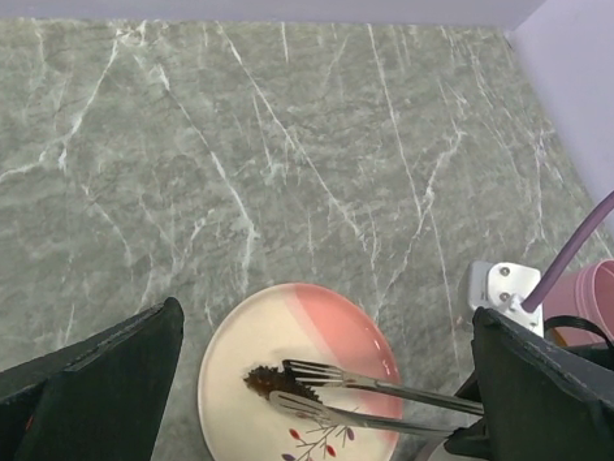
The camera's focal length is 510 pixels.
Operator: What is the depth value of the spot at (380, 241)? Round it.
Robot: I'd estimate 0.60 m.
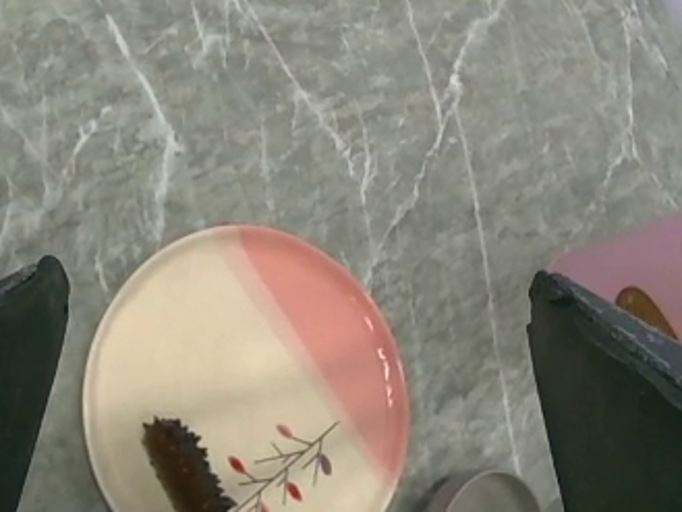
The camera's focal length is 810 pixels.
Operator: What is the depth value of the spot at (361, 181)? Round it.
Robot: I'd estimate 0.59 m.
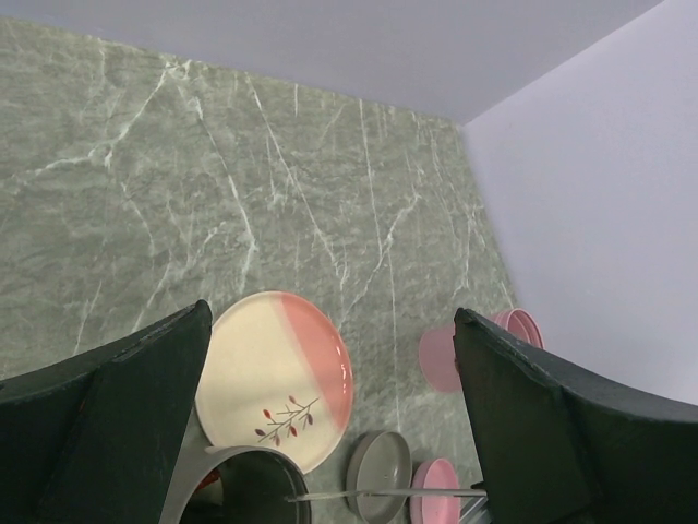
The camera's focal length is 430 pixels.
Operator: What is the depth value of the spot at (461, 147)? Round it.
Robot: I'd estimate 1.00 m.
